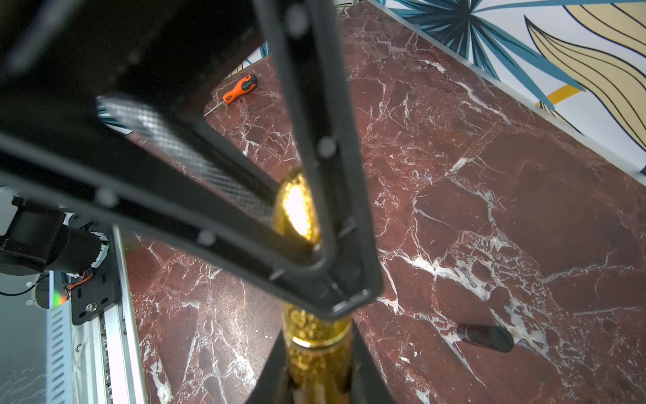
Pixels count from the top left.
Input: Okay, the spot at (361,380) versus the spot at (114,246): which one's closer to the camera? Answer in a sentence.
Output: Of the spot at (361,380) and the spot at (114,246), the camera is closer to the spot at (361,380).
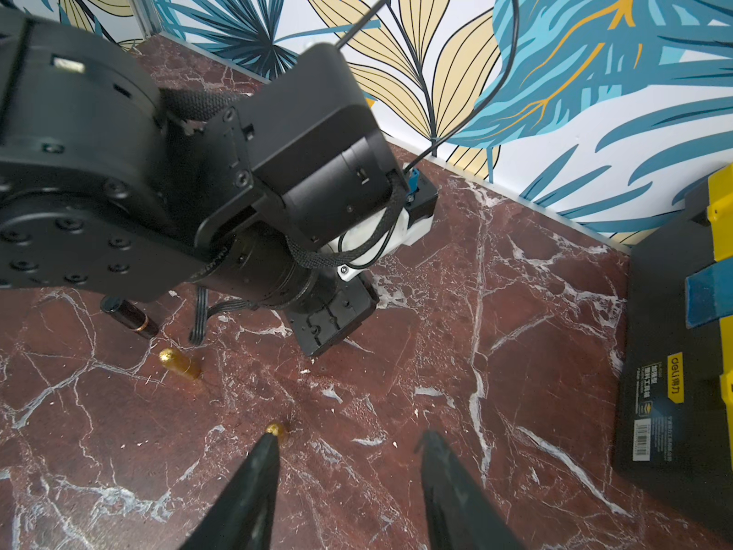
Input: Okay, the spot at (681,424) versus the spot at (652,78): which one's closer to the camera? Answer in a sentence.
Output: Of the spot at (681,424) and the spot at (652,78), the camera is closer to the spot at (681,424).
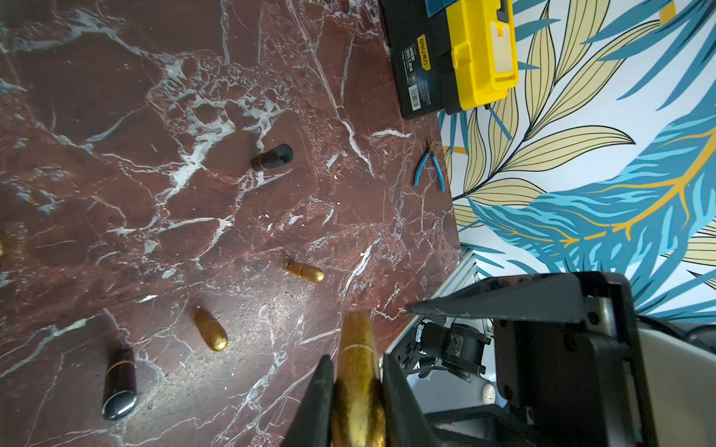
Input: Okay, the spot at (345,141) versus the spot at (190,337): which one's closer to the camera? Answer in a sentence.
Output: Of the spot at (345,141) and the spot at (190,337), the camera is closer to the spot at (190,337).
